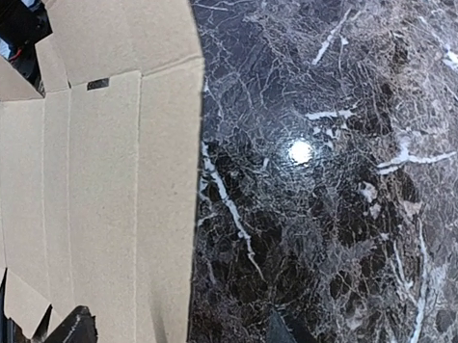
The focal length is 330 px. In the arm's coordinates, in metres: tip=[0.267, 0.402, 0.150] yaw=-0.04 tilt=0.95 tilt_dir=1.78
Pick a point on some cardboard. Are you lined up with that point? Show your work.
Cardboard: at (86, 166)
Going straight down, the gripper lands at: (248, 313)
Offset right in the picture ≈ -0.061 m
Offset up in the picture ≈ 0.075 m
Picture right, in the arm's axes = (cos(yaw), sin(yaw)) = (cos(-0.04), sin(-0.04)) = (0.999, -0.040)
Picture up, in the arm's axes = (-sin(yaw), cos(yaw)) = (0.040, 0.999)
Move = offset right × picture right + offset up × picture up = -0.061 × (0.999, -0.040) + 0.075 × (0.040, 0.999) = (-0.058, 0.077) m
Goal = tip + move = (0.267, 0.402) + (-0.058, 0.077) = (0.209, 0.479) m
Length of the move = √((-0.058)² + 0.077²) = 0.096 m
Lined up (within 0.02 m)? 0.096 ≥ 0.02, so no
